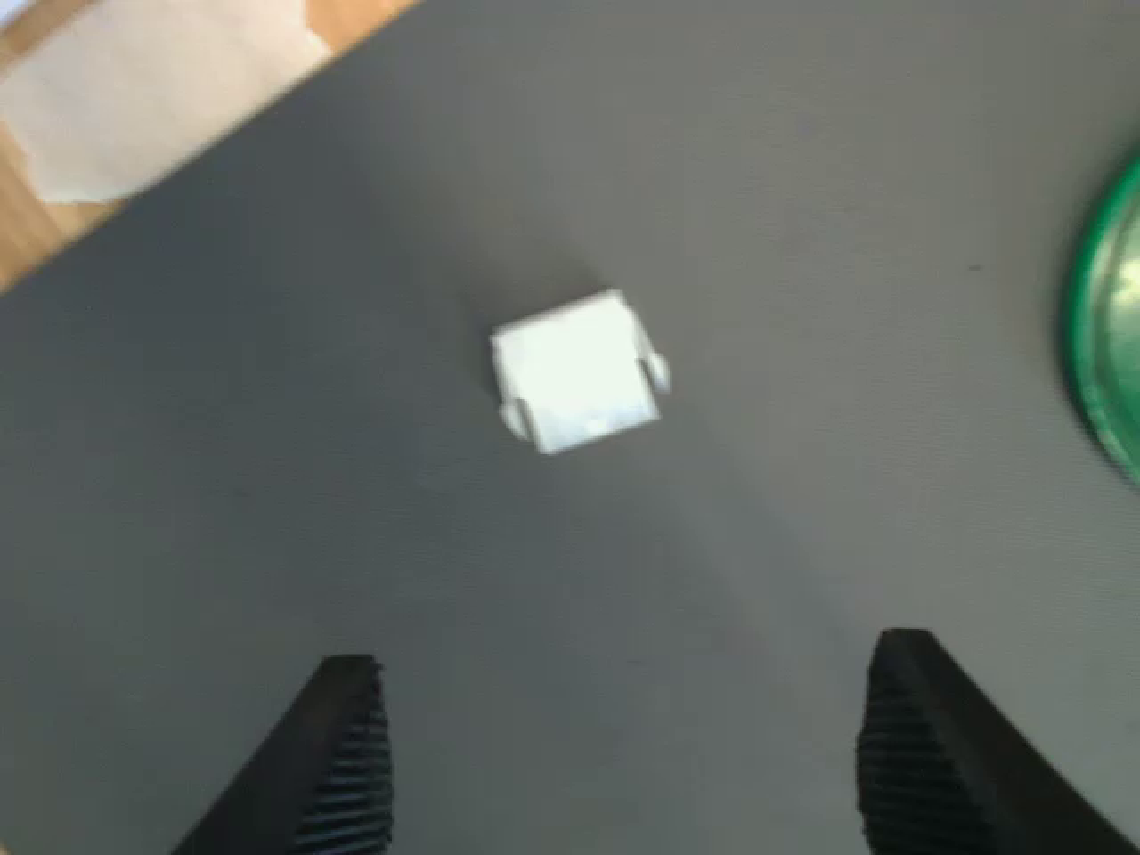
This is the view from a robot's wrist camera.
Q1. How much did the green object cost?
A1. Can't tell from the photo.

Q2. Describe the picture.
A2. A small whitish piece with side tabs lies on a dark grey surface between two ridged black gripper fingers, with a shiny green rounded object at the right and a taped wooden edge at the top left.

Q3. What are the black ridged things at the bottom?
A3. Gripper fingers.

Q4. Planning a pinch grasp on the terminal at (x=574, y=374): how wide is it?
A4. 1.2 inches

